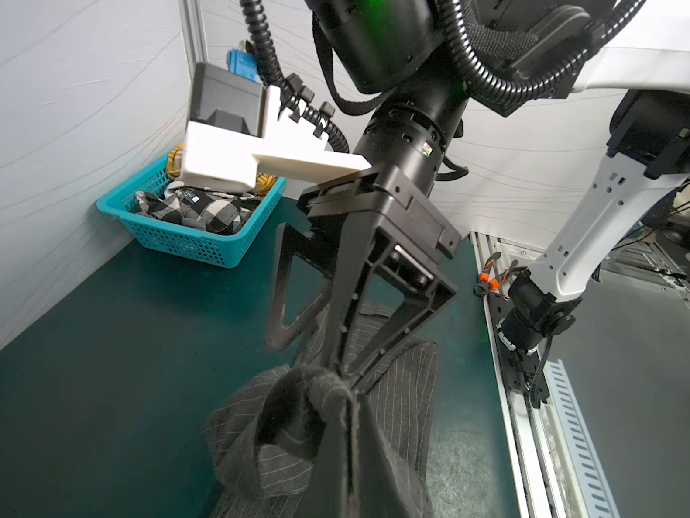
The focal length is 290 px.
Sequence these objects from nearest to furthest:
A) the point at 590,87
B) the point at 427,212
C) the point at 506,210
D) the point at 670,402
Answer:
the point at 427,212 → the point at 590,87 → the point at 670,402 → the point at 506,210

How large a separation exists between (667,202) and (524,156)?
350mm

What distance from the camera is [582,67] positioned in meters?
0.182

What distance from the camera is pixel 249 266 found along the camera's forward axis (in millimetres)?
590

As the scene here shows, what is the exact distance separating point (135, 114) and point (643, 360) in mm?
1082

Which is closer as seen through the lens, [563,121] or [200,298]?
[200,298]

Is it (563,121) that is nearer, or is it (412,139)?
(412,139)

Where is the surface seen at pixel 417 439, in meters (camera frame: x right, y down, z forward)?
(0.100, 0.233, 0.411)

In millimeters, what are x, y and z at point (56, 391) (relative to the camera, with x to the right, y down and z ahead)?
(-374, 161, 392)

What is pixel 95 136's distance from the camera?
493mm

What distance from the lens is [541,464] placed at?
1.364 ft

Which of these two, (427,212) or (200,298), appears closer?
(427,212)

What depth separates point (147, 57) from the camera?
21.52 inches

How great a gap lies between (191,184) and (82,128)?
51.2cm

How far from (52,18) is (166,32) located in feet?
0.713

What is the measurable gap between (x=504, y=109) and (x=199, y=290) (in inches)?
20.65

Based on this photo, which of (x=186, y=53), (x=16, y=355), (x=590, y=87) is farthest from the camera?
(x=186, y=53)

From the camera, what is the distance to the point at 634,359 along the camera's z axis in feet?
1.880

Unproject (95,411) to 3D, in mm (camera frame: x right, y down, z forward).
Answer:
(-316, 180, 382)

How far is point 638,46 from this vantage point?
0.191 metres

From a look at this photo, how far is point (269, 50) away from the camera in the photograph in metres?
0.136

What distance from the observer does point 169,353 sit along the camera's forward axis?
0.448 m

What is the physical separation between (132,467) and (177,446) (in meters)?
0.047
